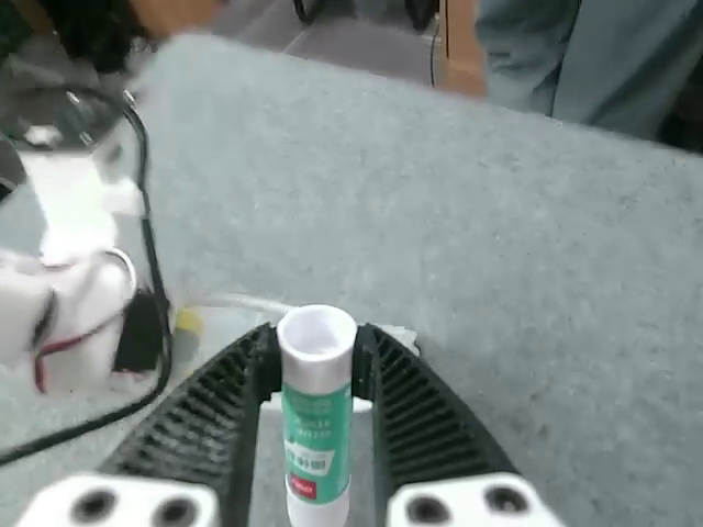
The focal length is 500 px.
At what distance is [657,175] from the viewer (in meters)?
0.429

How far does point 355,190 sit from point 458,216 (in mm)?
105

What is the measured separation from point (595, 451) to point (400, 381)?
0.958 ft

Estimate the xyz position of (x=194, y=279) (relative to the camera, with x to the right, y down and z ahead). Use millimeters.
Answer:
(-145, 20, 478)

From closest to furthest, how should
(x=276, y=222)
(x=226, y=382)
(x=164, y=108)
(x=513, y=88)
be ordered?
(x=226, y=382), (x=276, y=222), (x=164, y=108), (x=513, y=88)

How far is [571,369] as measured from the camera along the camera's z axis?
1.192ft

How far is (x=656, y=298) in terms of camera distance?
1.235 ft

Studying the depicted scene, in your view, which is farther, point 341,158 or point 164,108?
point 164,108

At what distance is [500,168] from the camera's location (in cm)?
46.8

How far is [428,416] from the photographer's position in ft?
0.318

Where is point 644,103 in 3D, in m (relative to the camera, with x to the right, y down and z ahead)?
(0.518, -0.269, 0.869)

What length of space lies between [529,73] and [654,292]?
65.3 centimetres

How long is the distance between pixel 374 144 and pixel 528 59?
536 mm

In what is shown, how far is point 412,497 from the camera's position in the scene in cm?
7.4

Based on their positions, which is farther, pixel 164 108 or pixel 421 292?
pixel 164 108

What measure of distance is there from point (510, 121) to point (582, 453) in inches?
12.24

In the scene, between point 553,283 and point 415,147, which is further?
point 415,147

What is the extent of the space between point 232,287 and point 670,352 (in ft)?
1.167

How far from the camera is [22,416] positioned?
44.0 centimetres

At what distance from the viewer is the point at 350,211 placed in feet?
1.576

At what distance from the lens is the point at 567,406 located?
0.351m

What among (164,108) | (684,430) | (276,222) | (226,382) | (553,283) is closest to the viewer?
(226,382)

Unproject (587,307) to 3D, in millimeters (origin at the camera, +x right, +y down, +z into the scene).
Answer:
(185, 38, 384)
